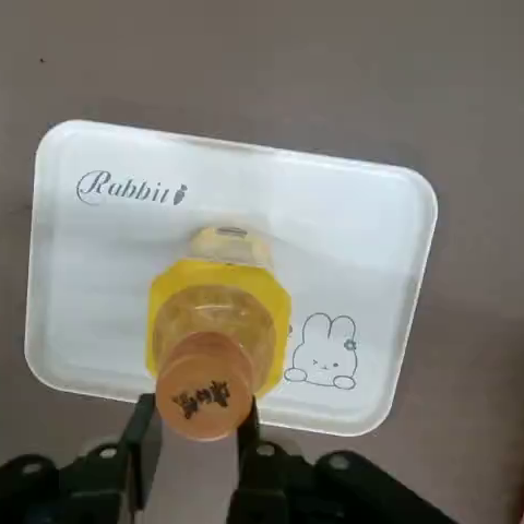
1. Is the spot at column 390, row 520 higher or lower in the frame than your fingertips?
Lower
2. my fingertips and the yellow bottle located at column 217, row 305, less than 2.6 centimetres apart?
No
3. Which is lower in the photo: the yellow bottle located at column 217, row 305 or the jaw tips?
The jaw tips
